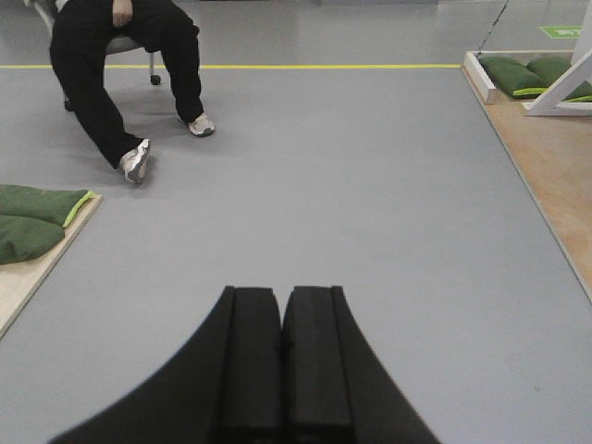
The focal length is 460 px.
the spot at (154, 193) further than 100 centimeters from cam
yes
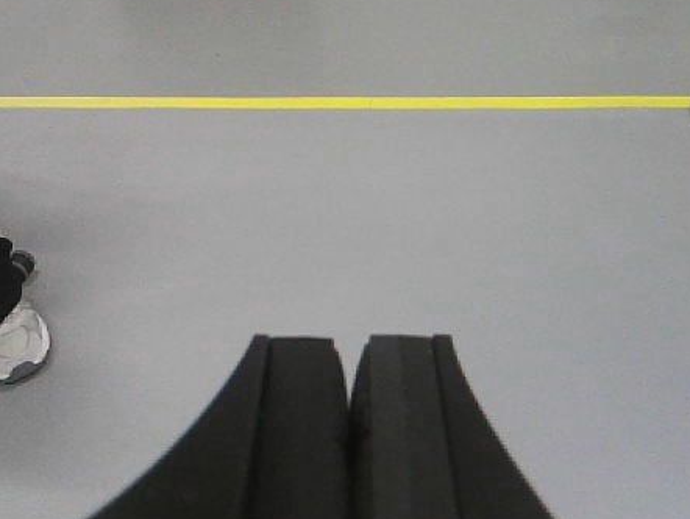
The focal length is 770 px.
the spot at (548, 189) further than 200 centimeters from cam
no
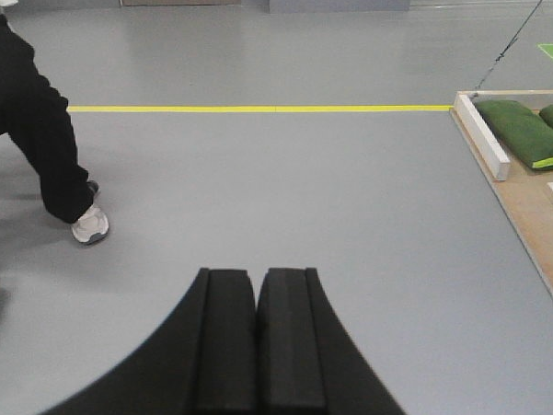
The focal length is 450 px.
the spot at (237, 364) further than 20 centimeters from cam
no
